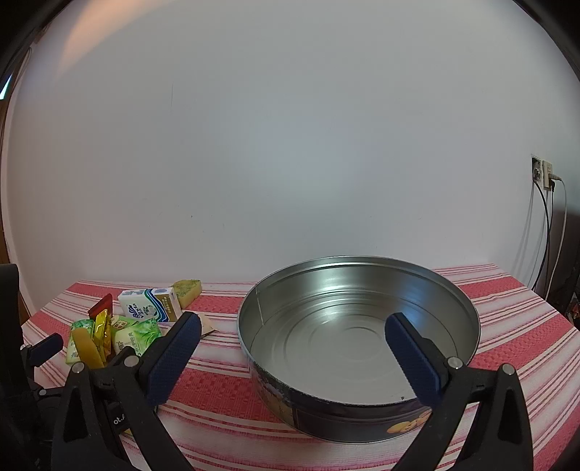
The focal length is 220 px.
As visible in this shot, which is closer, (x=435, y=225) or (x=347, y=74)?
(x=347, y=74)

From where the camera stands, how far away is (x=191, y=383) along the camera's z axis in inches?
8.17

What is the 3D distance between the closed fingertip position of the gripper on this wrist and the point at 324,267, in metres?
0.208

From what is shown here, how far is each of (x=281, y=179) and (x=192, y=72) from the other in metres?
0.297

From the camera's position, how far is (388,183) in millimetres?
379

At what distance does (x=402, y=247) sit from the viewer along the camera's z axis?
42.0 centimetres

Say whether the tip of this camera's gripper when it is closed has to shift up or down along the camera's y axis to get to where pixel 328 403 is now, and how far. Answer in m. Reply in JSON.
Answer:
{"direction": "down", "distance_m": 0.067}

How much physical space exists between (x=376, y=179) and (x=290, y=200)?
16.3 centimetres

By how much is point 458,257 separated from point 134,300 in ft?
2.230

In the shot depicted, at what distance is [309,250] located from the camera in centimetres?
41.9

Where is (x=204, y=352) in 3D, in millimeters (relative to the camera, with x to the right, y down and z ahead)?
(-120, 145, 260)

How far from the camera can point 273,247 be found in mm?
419

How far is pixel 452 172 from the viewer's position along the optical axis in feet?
1.198

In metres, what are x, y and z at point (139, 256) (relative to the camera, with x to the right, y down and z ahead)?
(-0.367, 0.026, 0.439)

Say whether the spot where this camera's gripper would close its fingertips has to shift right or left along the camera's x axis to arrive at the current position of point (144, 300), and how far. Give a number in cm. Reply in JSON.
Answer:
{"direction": "left", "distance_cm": 24.9}

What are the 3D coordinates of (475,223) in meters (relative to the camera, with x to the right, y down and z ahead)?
(0.430, -0.051, 0.402)

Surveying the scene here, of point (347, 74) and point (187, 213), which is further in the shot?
point (187, 213)

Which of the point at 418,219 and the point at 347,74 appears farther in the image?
the point at 418,219

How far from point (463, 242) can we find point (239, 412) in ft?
1.786

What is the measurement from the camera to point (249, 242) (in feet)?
1.364

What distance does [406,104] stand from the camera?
1.052ft

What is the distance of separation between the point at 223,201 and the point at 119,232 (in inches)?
11.69

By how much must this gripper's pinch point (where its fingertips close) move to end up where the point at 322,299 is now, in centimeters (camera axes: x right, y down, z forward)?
(4.3, 4.6, 20.1)

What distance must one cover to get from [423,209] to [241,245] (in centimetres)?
37.0

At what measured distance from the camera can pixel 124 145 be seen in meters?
0.355
